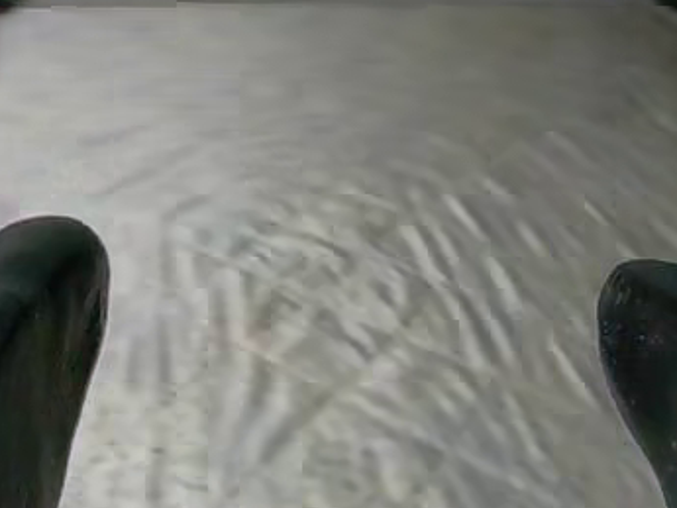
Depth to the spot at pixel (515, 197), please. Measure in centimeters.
92.8 centimeters.
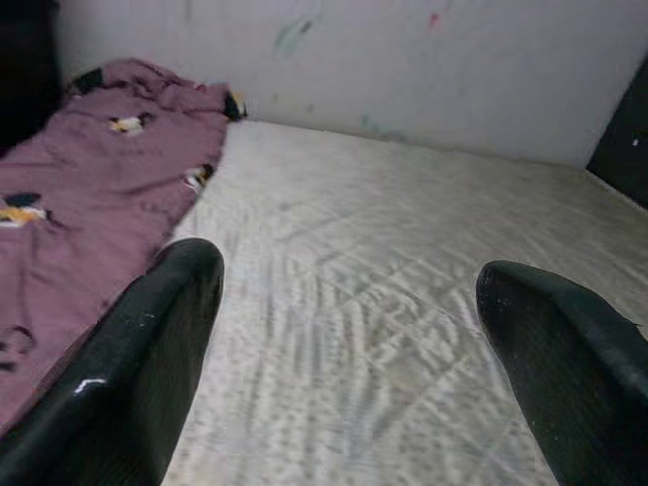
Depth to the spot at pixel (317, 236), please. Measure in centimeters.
83.7 centimeters.
